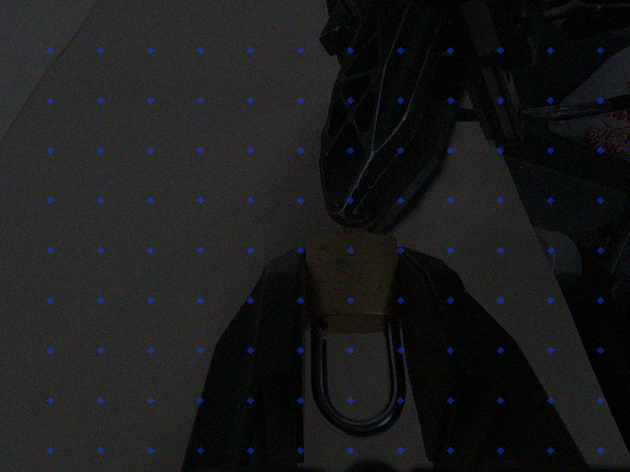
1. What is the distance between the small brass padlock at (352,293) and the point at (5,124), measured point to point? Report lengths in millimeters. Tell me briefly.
Roughly 327 mm in a straight line.
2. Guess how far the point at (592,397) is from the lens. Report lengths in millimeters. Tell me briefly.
Close to 190 mm.
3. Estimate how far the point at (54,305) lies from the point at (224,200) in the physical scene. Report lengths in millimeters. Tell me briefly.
Just about 111 mm.
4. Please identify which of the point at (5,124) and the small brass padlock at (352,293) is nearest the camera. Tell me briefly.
the small brass padlock at (352,293)
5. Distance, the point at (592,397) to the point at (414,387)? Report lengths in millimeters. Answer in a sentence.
My estimate is 168 mm.
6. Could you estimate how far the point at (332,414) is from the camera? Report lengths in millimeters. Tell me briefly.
76 mm, roughly.
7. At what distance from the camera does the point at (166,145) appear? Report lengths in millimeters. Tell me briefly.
Roughly 279 mm from the viewpoint.
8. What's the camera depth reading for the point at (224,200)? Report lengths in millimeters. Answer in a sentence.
I'd estimate 252 mm.
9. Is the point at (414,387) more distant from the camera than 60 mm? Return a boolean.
true
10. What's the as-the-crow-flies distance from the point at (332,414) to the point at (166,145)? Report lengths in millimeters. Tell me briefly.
Just about 253 mm.
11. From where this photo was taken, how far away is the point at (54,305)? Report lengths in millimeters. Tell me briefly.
About 206 mm from the camera.
